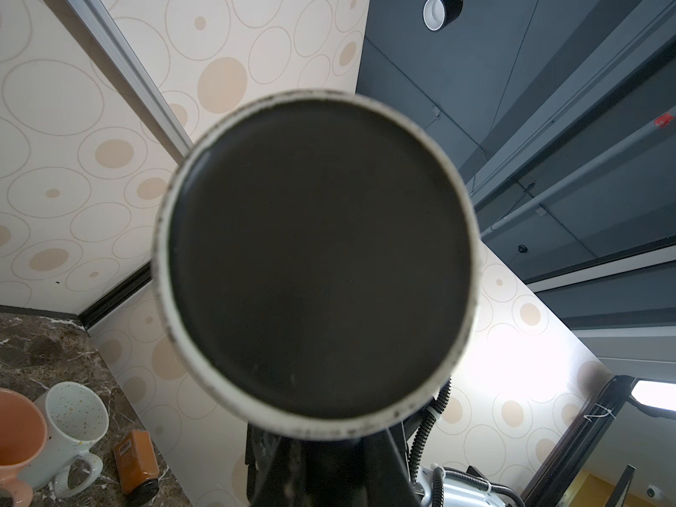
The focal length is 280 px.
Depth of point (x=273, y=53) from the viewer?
Roughly 22.1 inches.
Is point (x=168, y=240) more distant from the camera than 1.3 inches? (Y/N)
Y.
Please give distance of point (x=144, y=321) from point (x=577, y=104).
Roughly 104.9 inches.
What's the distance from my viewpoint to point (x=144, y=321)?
Roughly 28.7 inches.
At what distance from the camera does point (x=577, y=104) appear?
Roughly 76.1 inches.
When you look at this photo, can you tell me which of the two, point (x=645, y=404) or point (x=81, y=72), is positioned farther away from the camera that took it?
Point (x=645, y=404).
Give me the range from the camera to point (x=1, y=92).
Roughly 13.1 inches.
